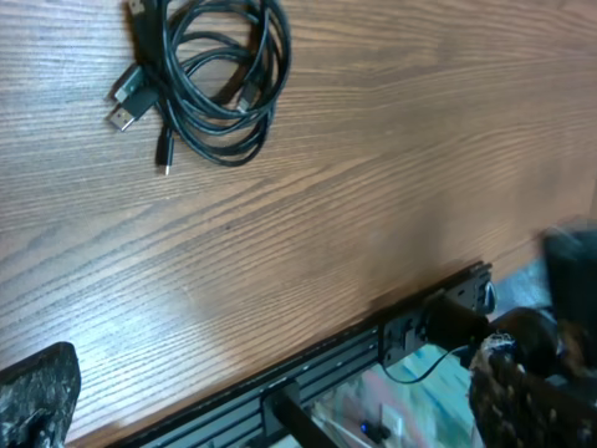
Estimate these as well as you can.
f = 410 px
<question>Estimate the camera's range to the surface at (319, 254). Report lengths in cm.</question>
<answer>I'd estimate 43.9 cm.</answer>
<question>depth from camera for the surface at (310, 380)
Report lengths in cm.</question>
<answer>45.3 cm.</answer>
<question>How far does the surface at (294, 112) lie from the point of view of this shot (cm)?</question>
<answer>Approximately 37.6 cm.</answer>
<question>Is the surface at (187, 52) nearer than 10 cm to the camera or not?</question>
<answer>No</answer>
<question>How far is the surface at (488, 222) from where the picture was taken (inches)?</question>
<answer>Its depth is about 25.0 in.</answer>
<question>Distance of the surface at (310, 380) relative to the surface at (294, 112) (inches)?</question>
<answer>About 11.4 in, straight-line.</answer>
